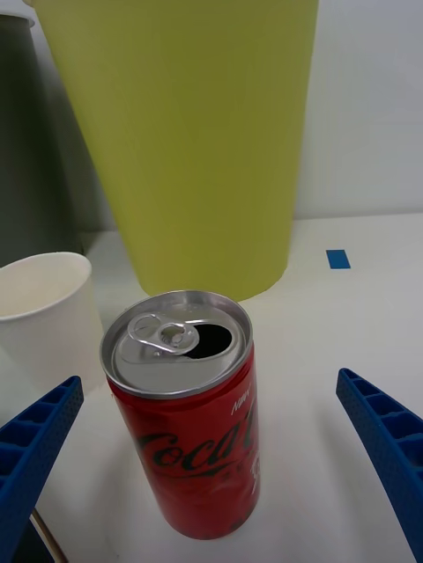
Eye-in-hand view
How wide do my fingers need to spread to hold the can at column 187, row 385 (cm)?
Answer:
Somewhere near 4.8 cm.
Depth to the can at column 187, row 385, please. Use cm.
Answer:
The depth is 10.1 cm.
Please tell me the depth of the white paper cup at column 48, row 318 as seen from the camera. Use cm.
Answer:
Estimated at 18.7 cm.
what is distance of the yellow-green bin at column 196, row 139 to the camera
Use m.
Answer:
Around 0.219 m.
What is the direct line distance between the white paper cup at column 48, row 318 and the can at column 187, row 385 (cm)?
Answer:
Approximately 11.8 cm.
